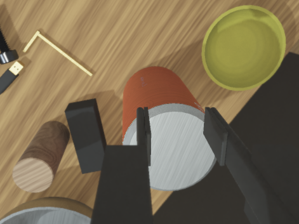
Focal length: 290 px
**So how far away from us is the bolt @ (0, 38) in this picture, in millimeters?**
259 mm

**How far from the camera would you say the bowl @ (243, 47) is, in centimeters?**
29.2 cm

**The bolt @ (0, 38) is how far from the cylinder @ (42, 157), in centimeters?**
11.7 cm

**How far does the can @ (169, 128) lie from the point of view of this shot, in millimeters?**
187 mm

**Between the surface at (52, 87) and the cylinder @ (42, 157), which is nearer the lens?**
the cylinder @ (42, 157)

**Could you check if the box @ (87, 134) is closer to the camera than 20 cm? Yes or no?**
no

